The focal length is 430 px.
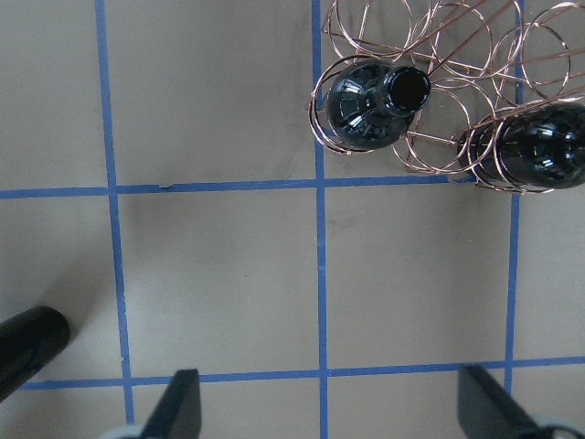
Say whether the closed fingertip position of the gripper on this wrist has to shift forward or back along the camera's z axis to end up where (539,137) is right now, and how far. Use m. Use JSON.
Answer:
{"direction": "forward", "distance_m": 0.197}

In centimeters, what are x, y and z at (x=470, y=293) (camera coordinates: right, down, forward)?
(21.9, 9.1, 52.8)

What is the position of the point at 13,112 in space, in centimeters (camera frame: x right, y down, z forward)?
(-32.1, -12.3, 48.3)

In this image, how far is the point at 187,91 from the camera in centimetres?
48.5

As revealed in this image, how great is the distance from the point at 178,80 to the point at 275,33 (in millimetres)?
122

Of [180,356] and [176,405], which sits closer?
[176,405]

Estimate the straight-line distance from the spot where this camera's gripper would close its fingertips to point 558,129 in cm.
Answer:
30.9

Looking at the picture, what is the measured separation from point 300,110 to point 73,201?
0.939ft

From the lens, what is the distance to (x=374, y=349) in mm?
534

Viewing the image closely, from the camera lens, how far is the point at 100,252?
19.99 inches

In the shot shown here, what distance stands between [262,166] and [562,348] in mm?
446

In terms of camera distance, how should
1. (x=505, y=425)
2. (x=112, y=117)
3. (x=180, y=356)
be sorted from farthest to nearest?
(x=180, y=356)
(x=112, y=117)
(x=505, y=425)

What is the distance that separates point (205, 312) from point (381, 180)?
267 mm

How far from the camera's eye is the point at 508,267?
52.6 centimetres

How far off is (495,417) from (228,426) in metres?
0.494

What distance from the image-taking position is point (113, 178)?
19.55 inches

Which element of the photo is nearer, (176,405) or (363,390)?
(176,405)

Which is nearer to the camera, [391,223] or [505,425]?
[505,425]

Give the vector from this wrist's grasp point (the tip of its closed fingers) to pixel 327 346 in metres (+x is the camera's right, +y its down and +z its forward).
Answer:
(0.030, 0.100, 0.371)

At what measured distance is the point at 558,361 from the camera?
545mm

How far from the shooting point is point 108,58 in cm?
47.8

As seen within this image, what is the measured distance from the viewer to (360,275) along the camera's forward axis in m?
0.521

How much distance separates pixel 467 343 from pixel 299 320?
215mm

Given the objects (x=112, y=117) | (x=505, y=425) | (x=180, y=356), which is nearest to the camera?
(x=505, y=425)

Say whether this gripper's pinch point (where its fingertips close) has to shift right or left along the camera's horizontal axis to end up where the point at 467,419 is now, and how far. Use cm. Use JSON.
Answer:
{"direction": "right", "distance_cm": 4.4}

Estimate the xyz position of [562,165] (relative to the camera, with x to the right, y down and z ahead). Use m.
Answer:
(0.221, -0.045, 0.349)

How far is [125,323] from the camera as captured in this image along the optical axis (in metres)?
0.520
